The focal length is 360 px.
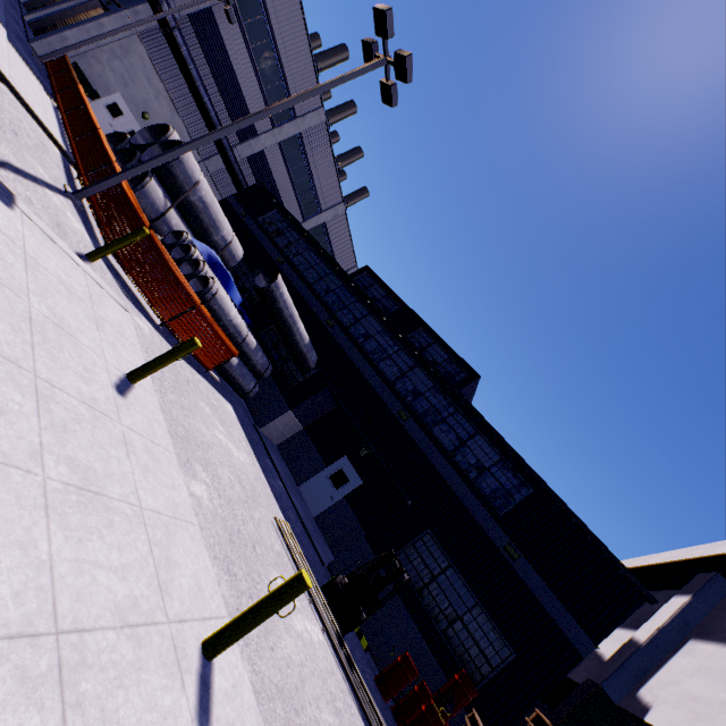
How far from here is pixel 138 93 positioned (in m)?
21.8

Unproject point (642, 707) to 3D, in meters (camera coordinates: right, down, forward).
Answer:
(6.94, 8.54, 9.01)

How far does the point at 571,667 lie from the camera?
10039 mm

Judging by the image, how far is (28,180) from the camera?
23.7ft

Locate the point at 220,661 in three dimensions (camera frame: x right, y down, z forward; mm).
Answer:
(-1503, 3155, 3832)

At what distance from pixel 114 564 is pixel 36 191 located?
7932mm

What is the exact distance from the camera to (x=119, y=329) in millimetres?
6688

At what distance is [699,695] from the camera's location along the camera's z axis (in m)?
8.04

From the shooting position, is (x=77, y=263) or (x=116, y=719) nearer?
(x=116, y=719)

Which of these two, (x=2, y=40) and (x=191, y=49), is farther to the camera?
(x=191, y=49)

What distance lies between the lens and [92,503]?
3420mm

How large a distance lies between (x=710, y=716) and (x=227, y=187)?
34.2 m

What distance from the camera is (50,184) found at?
8.38 meters

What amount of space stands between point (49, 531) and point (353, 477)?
538 inches

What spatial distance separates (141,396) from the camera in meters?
5.86

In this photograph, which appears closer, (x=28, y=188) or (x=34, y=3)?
(x=28, y=188)

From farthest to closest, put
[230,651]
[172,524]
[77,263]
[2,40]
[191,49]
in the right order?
[191,49] > [2,40] > [77,263] > [172,524] > [230,651]

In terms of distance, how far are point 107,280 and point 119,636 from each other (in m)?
7.68

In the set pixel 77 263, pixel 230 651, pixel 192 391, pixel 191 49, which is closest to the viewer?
pixel 230 651

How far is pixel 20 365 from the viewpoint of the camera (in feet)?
11.8

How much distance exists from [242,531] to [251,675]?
9.03ft

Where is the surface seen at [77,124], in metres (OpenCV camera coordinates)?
(-10.44, -8.74, 13.29)

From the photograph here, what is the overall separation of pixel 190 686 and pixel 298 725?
104 inches
